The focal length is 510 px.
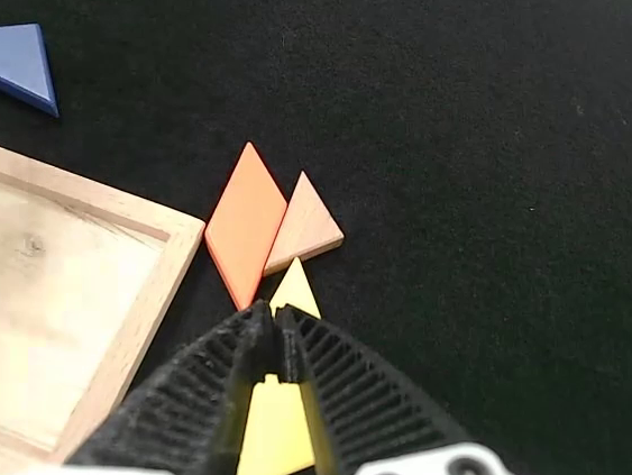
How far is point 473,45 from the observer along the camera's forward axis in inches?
10.57

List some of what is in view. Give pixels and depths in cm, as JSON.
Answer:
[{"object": "pale orange triangle", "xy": [304, 230], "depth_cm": 18.9}, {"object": "yellow triangle", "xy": [293, 290], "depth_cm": 17.7}, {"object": "orange parallelogram", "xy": [245, 226], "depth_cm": 18.7}]

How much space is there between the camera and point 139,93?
0.212 m

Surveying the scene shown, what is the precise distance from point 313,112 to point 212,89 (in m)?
0.045

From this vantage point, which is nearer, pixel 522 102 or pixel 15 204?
pixel 15 204

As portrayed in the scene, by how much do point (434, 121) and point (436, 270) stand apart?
76 millimetres

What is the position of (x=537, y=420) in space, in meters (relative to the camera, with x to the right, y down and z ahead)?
(0.078, 0.064, 0.182)

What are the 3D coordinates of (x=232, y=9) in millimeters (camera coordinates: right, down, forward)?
(-40, -110, 245)

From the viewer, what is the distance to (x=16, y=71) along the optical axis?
0.196m

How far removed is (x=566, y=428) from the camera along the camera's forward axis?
18.3cm

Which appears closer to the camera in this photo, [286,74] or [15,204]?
[15,204]

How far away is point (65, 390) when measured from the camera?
155 mm

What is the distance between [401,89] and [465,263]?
91 millimetres

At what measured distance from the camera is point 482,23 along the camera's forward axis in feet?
0.914

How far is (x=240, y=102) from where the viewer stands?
8.65 inches

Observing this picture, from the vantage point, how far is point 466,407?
0.179 meters

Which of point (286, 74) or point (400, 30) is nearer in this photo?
point (286, 74)

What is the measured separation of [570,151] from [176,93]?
0.185 meters
